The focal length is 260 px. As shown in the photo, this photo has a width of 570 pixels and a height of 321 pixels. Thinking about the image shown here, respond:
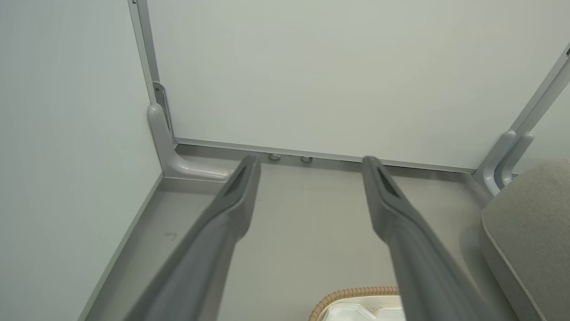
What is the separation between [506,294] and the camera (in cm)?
49.2

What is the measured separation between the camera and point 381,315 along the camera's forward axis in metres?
0.403

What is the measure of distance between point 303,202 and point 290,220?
7.2cm

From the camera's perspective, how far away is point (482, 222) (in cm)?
55.8

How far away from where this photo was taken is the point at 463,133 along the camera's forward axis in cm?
68.3

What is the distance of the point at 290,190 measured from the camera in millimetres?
728

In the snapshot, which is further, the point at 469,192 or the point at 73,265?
the point at 469,192

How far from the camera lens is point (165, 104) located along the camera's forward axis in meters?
0.641

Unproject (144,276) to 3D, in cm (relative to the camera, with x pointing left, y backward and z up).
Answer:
(27.7, -51.7, -22.9)

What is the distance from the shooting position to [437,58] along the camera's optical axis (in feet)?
1.807

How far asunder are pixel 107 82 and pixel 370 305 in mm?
526

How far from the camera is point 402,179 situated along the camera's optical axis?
0.809 m

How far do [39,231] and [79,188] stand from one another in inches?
2.78

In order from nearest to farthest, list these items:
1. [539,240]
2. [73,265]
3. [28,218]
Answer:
1. [28,218]
2. [73,265]
3. [539,240]

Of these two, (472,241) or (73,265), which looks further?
(472,241)

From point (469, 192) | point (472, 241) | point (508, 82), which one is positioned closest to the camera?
point (508, 82)

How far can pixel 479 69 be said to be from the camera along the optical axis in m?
0.563

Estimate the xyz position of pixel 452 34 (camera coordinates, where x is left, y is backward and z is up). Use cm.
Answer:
(-37.3, -51.6, 28.1)

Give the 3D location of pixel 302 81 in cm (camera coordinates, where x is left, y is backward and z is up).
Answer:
(-4.3, -59.7, 19.1)

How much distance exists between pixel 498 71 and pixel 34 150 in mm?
873

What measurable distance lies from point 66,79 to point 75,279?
0.271m

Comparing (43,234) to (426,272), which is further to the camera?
(43,234)

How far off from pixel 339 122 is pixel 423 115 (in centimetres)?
22.9
